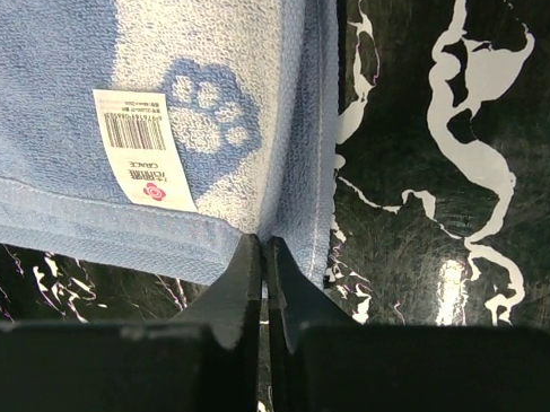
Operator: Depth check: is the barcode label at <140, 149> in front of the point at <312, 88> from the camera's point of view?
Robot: No.
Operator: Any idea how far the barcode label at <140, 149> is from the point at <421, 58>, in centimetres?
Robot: 10.0 centimetres.
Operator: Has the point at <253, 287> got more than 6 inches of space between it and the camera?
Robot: No.
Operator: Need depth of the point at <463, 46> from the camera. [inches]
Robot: 4.4 inches.
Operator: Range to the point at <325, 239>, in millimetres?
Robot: 161 millimetres.
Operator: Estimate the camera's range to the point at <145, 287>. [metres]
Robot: 0.225 metres.
